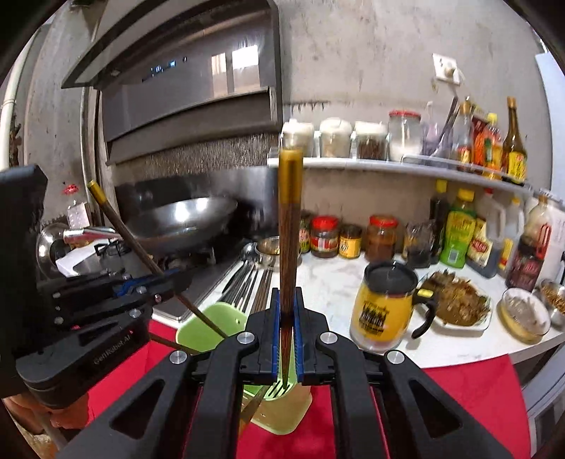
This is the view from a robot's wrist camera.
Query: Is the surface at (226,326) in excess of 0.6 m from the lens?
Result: no
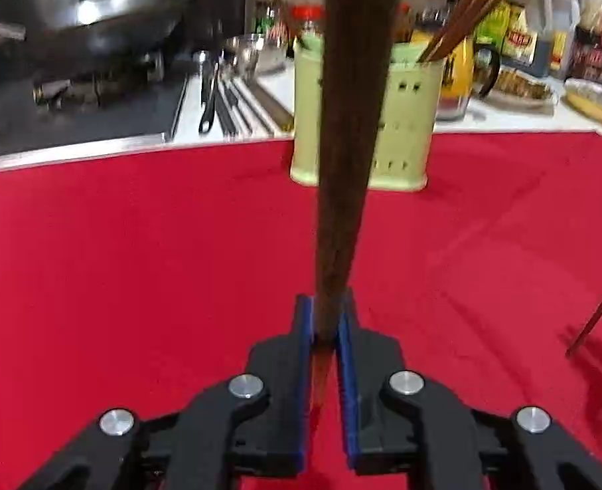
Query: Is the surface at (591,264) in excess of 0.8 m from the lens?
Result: no
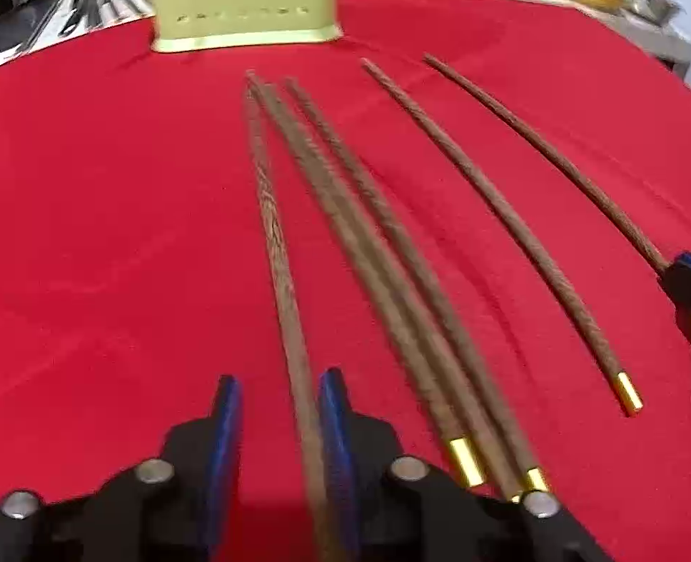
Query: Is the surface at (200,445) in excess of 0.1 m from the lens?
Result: no
